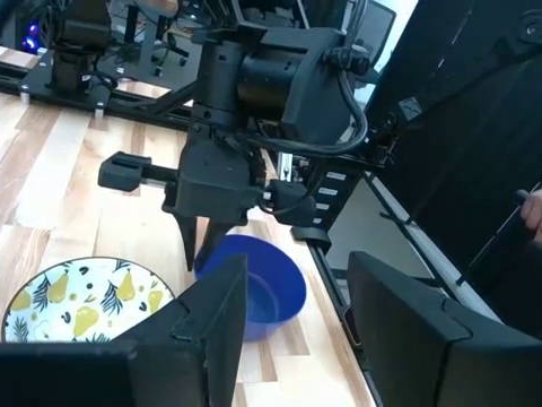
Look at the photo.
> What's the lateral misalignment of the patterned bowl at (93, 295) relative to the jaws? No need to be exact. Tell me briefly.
That's 16 cm to the left.
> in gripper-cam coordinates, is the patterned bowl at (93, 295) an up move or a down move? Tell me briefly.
Shift down.
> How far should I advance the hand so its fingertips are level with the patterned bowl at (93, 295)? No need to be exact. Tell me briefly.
About 17 cm, forward only.
